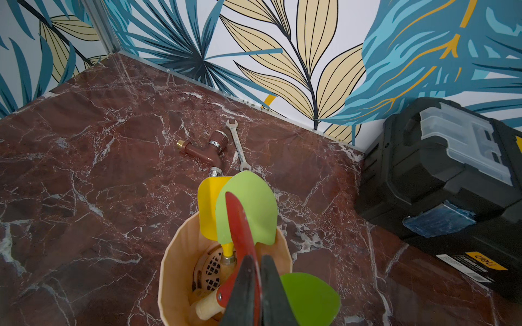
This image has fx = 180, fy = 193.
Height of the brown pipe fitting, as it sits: 3.8 cm
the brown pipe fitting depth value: 38.8 cm
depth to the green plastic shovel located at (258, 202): 20.2 cm
